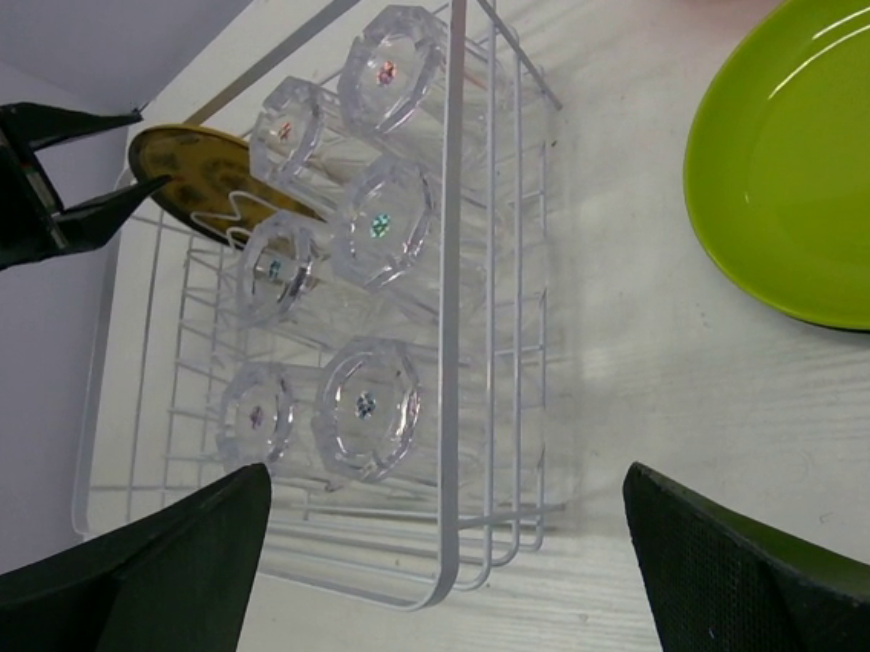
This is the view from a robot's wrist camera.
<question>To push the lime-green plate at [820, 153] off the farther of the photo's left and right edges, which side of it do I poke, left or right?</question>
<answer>right</answer>
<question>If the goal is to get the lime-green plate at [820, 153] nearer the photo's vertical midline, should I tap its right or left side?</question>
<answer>right</answer>
